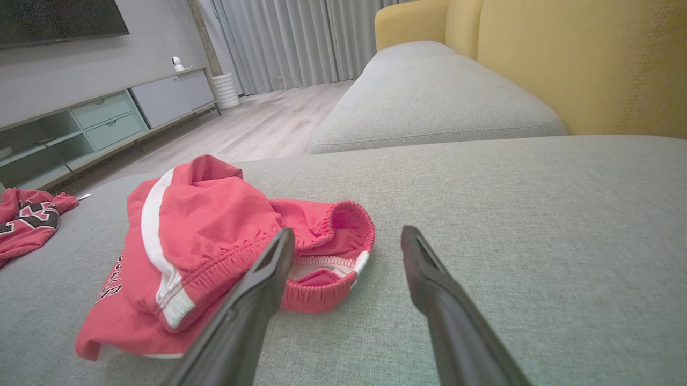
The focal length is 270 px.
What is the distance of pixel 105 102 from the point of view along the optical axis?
1.765 meters

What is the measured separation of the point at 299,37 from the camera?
3.316m

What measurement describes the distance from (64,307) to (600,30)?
2.744 feet

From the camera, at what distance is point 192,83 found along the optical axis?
8.238ft

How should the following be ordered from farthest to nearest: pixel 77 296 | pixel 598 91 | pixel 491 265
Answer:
pixel 598 91
pixel 77 296
pixel 491 265

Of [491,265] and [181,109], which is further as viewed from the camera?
[181,109]

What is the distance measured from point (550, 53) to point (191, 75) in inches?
113.94

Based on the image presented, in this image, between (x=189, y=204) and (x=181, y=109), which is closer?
(x=189, y=204)

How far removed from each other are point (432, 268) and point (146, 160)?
2455 mm

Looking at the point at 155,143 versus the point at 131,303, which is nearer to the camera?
the point at 131,303

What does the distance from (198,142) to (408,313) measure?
2.412 metres

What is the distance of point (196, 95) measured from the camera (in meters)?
2.564

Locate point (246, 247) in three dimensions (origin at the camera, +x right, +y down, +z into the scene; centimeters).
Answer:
(-6.5, 2.2, 17.7)

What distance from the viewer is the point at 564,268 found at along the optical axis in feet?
0.566

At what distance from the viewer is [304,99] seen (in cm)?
282.1

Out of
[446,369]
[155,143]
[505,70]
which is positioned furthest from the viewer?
[155,143]

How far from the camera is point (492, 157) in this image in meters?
0.317

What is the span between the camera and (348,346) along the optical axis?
159 millimetres

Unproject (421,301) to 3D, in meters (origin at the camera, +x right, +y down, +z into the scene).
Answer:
(0.024, 0.027, 0.082)

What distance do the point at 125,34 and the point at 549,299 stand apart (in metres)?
3.188

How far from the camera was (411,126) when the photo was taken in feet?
1.836

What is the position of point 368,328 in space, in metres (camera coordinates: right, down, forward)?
(0.015, 0.071, 0.165)

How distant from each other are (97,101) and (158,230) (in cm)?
228.6
